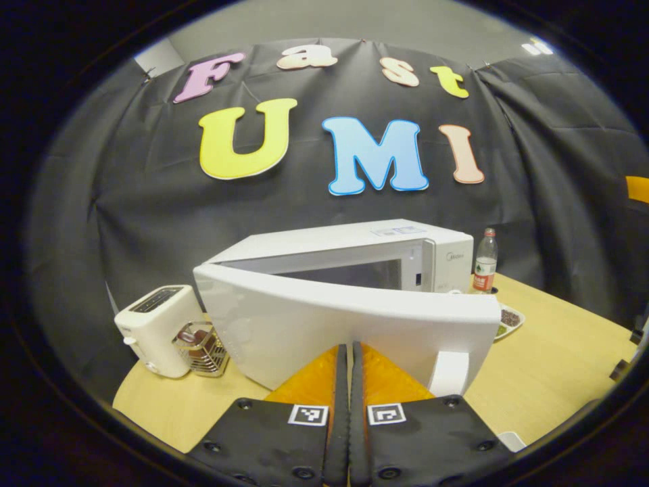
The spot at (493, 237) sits 47.3 centimetres from the camera.
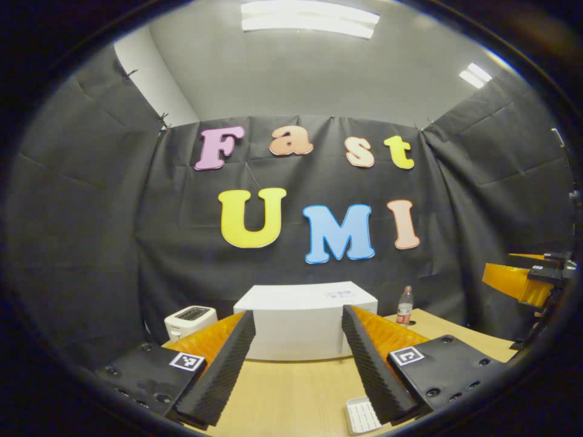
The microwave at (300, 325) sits 49.1 centimetres from the camera.
